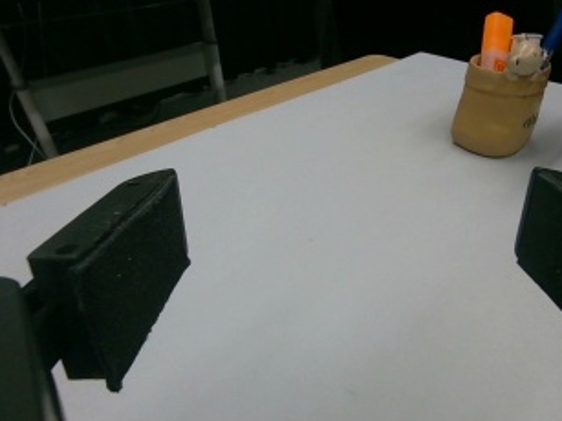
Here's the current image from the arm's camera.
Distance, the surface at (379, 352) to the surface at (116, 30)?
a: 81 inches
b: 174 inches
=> a
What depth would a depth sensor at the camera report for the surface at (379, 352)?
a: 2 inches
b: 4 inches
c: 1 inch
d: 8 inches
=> d
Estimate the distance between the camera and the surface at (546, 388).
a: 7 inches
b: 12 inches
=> a
